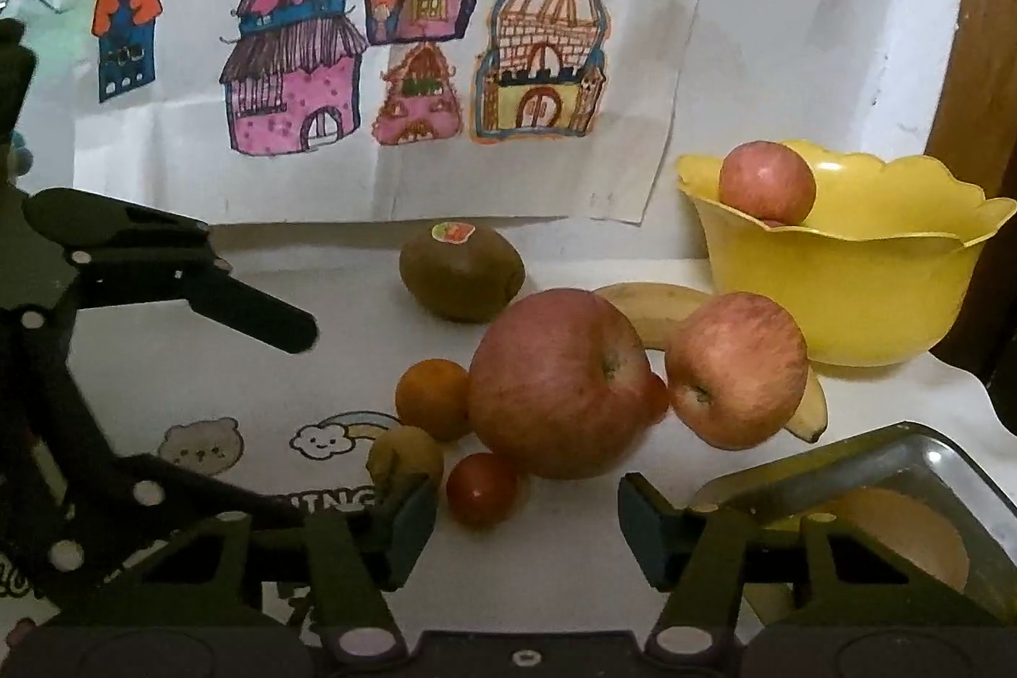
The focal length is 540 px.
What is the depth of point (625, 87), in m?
0.304
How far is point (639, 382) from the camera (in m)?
0.194
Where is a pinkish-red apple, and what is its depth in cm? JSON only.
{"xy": [563, 383], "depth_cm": 17.5}
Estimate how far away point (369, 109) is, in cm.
25.7
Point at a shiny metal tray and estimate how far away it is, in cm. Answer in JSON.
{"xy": [909, 458], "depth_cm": 23.4}
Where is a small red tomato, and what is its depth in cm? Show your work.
Pixel: (482, 488)
Endpoints: (482, 453), (482, 526)
Apparent size = 526 − 453 = 73 px
Actual size ≈ 2.6 cm
Depth = focal length × actual size ÷ apparent size = 540 × 2.6 ÷ 73 = 19.2 cm
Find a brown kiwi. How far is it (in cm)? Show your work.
Pixel: (462, 272)
Endpoints: (424, 306), (498, 233)
Apparent size = √((498 − 424)² + (306 − 233)²) = 104 px
Actual size ≈ 5.3 cm
Depth = focal length × actual size ÷ apparent size = 540 × 5.3 ÷ 104 = 27.5 cm
